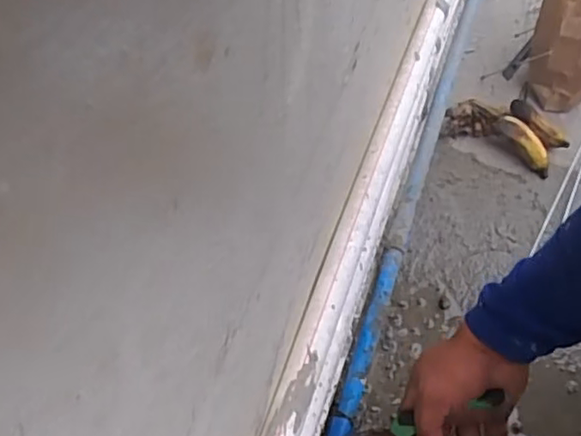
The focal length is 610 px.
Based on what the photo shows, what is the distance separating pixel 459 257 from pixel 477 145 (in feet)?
0.644

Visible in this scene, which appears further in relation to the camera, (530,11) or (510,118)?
(530,11)

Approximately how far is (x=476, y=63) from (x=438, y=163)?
0.235 meters

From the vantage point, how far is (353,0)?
0.312 metres

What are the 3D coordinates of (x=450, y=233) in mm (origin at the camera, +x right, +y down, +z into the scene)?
(217, 21, 817)

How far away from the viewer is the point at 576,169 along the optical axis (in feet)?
2.821

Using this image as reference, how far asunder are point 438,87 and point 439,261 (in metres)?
0.227

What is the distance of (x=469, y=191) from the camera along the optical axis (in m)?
0.858

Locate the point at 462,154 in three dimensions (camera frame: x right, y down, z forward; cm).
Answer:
(25.6, -9.3, 89.3)

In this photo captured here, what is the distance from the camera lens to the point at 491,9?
1.077 m

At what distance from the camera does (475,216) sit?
2.740 feet

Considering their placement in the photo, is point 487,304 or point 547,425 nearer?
point 487,304

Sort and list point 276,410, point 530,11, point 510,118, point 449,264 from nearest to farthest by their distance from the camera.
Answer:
1. point 276,410
2. point 449,264
3. point 510,118
4. point 530,11

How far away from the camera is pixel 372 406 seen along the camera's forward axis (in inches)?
27.42

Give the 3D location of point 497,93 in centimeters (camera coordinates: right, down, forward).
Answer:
(32.4, -19.4, 94.4)

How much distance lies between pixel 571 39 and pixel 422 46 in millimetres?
341

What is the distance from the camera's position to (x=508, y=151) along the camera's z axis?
2.900 feet

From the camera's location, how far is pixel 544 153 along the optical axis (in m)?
0.859

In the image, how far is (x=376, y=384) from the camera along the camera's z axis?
709 millimetres

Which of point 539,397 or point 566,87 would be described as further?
point 566,87

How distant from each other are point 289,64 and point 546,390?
61.8 centimetres

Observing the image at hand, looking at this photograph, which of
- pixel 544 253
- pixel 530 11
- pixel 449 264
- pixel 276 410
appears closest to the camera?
pixel 276 410

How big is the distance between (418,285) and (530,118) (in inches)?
12.76
